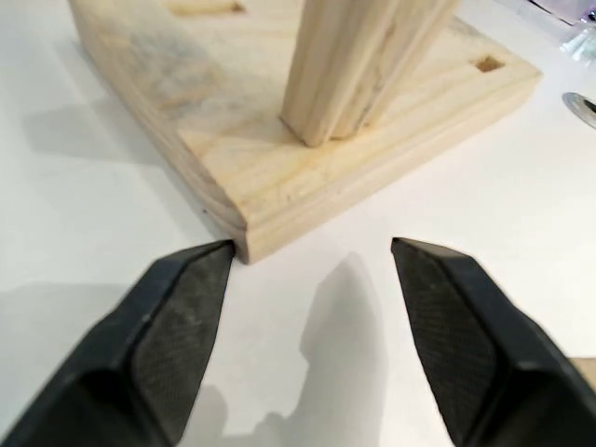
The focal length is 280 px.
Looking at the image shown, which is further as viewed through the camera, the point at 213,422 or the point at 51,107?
the point at 51,107

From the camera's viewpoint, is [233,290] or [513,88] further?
[513,88]

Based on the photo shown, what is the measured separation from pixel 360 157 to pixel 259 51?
0.07 meters

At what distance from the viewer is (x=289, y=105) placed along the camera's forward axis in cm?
9.7

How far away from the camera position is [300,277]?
9.9 cm

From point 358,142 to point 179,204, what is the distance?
0.232ft

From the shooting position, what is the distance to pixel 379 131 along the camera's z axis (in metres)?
0.11

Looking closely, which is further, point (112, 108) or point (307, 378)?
point (112, 108)

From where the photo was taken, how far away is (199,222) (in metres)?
0.10

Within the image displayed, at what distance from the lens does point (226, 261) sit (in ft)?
0.30

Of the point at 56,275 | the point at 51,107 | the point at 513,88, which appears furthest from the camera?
the point at 513,88

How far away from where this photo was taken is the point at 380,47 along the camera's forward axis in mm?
74

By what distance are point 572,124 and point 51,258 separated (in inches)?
13.47

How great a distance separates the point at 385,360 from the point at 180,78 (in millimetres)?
124

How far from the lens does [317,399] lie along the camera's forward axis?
81mm

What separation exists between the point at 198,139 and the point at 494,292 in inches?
3.56

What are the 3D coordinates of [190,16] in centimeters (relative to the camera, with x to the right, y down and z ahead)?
(-5.2, -10.4, 13.3)

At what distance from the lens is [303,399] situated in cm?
8.0

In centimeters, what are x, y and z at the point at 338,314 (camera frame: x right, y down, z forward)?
(1.3, 2.6, 9.6)

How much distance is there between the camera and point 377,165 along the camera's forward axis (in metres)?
0.11

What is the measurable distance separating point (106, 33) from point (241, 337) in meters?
0.13

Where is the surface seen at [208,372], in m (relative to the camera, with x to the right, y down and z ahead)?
(-0.026, 0.037, 0.078)

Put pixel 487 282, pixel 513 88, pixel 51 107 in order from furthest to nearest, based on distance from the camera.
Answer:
pixel 513 88 > pixel 51 107 > pixel 487 282
